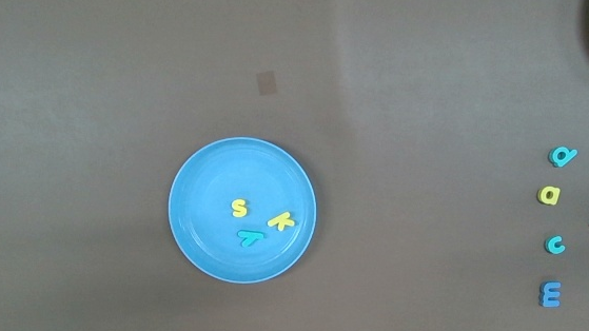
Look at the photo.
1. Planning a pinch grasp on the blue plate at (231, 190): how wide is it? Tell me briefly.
197 mm or so.
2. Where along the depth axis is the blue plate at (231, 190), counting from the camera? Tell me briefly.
Approximately 560 mm.
